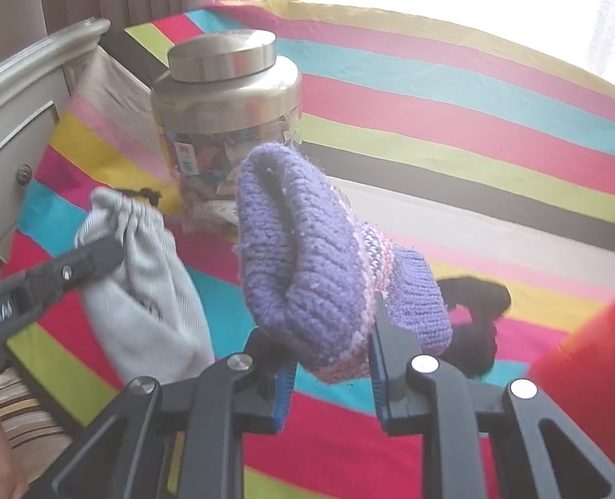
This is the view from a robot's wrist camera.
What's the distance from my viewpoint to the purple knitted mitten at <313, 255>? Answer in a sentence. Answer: Measured from the camera, the purple knitted mitten at <313, 255> is 7.8 cm away.
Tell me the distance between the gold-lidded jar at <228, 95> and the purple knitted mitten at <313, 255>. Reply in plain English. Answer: Straight-line distance, the gold-lidded jar at <228, 95> to the purple knitted mitten at <313, 255>: 18.8 cm.
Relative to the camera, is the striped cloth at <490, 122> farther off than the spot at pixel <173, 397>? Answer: yes
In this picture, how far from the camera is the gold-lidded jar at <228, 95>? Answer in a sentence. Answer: From the look of it, the gold-lidded jar at <228, 95> is 21.7 cm from the camera.
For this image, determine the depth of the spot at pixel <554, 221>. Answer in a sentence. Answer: Seen from the camera, the spot at pixel <554, 221> lies at a depth of 31.0 cm.
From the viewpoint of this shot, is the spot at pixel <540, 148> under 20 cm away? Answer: no
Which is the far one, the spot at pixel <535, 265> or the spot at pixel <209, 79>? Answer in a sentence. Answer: Of the spot at pixel <535, 265> and the spot at pixel <209, 79>, the more distant from the viewpoint is the spot at pixel <535, 265>.
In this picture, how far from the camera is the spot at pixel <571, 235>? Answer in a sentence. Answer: Looking through the camera, the spot at pixel <571, 235> is about 29.8 cm away.
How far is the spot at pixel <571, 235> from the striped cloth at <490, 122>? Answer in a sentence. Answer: Measured point to point, the spot at pixel <571, 235> and the striped cloth at <490, 122> are 17.9 cm apart.
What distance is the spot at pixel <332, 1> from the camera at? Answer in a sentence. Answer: The range from the camera to the spot at pixel <332, 1> is 44.7 cm.
